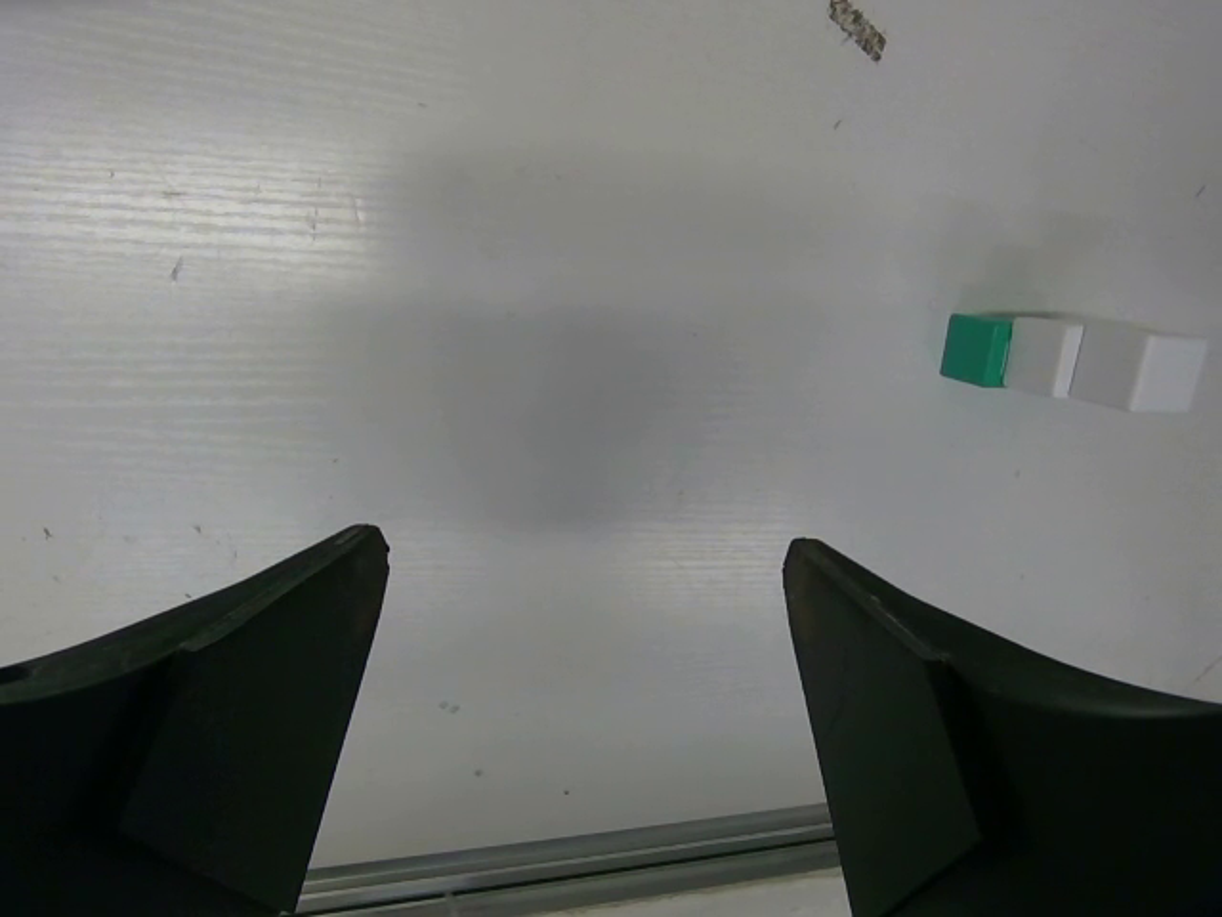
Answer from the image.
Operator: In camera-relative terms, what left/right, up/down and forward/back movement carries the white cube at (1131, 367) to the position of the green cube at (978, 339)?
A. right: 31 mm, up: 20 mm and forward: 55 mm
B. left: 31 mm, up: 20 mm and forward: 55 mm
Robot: B
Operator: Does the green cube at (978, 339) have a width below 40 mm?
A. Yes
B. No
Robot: A
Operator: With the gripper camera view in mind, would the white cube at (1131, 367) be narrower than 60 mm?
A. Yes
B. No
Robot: A
